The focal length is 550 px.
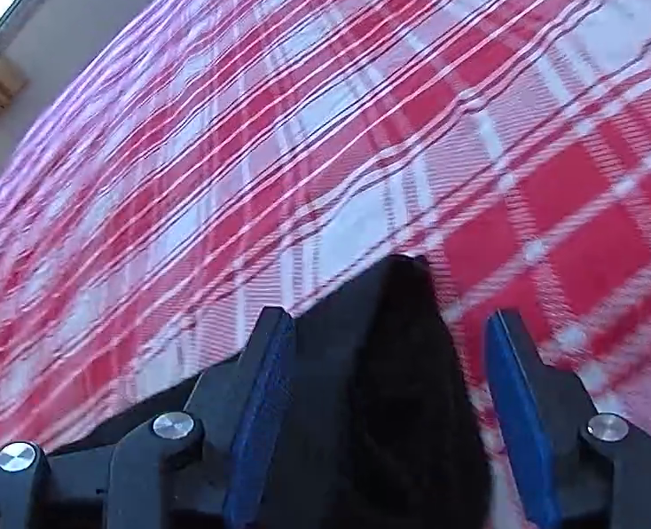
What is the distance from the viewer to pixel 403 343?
190 mm

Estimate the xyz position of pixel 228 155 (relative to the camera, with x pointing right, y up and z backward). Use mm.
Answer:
(-89, 96, -484)

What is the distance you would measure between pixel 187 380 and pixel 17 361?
42.7 cm

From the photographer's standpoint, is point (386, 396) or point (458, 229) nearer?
point (386, 396)

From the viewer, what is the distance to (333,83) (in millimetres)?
424

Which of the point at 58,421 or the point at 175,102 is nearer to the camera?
the point at 58,421

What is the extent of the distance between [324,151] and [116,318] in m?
0.24

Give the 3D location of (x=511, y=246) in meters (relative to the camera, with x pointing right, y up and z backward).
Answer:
(0.068, 0.006, -0.193)

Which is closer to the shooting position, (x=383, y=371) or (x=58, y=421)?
(x=383, y=371)

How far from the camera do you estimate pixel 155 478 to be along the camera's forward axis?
0.07 m

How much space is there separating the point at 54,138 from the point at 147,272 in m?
0.91

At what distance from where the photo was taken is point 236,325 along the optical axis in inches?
11.99

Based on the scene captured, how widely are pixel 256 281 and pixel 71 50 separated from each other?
245.1cm

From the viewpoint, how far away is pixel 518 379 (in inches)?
3.74

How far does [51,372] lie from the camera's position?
1.677 feet

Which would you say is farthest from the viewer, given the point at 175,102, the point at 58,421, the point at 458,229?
the point at 175,102

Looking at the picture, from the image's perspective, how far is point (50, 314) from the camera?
0.60m

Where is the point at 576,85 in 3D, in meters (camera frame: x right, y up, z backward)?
(0.110, 0.076, -0.211)

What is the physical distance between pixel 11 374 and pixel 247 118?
17.20 inches

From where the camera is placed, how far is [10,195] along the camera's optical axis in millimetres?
1187

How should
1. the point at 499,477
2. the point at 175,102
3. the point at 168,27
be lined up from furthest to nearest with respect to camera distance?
the point at 168,27
the point at 175,102
the point at 499,477

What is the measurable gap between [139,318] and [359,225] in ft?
0.78

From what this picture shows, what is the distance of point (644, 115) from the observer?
174 mm
